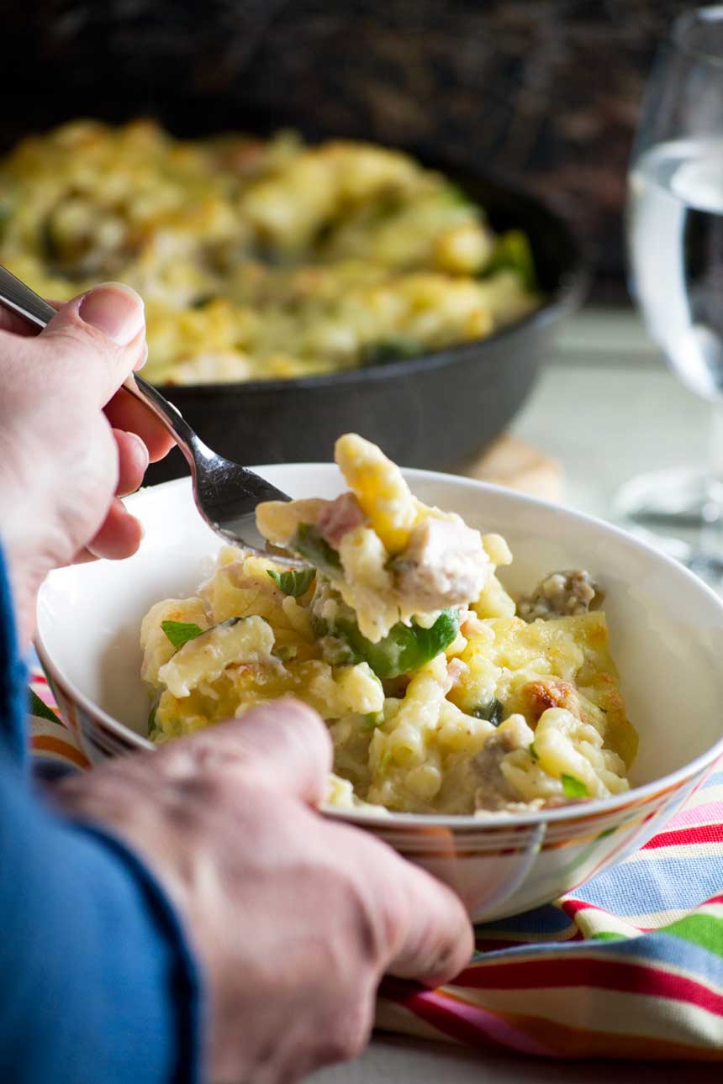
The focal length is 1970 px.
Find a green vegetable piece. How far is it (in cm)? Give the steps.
Location: (401, 644)
Edges: (352, 650), (456, 635)
Size in the image = sqrt((456 - 352)^2 + (650 - 635)^2) = 105 px
Real size: about 2.4 cm
Depth = focal length * real size / size in the image = 1970 * 2.4 / 105 = 45.0 cm
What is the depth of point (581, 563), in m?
0.529
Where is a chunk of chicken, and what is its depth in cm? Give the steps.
Location: (441, 565)
Edges: (404, 597), (478, 533)
Size in the image = sqrt((478 - 404)^2 + (597 - 533)^2) = 98 px
Real size: about 2.2 cm
Depth = focal length * real size / size in the image = 1970 * 2.2 / 98 = 44.2 cm
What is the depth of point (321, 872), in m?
0.372
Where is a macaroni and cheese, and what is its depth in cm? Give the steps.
Location: (401, 656)
Edges: (158, 604), (635, 734)
Size in the image = sqrt((635 - 158)^2 + (734 - 604)^2) = 494 px
Real size: about 11.5 cm
Depth = focal length * real size / size in the image = 1970 * 11.5 / 494 = 45.9 cm
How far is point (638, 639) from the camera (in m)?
0.511
